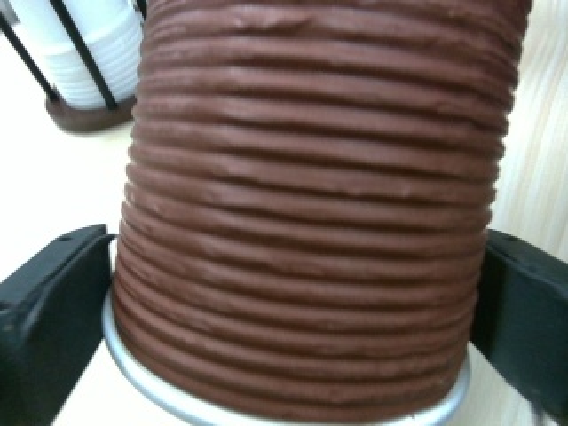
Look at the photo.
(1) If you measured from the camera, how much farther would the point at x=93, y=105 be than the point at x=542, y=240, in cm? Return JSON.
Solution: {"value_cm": 9.2}
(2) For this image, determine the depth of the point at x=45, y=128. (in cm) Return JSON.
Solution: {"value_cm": 28.0}
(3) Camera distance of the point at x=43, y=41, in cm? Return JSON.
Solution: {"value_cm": 22.8}
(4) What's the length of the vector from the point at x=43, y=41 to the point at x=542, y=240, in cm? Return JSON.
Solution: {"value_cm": 28.9}
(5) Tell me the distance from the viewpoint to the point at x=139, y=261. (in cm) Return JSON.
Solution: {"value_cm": 6.1}
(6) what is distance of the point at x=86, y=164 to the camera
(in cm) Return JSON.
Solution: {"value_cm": 24.2}
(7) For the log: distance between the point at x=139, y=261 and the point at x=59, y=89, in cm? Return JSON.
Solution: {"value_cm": 25.6}
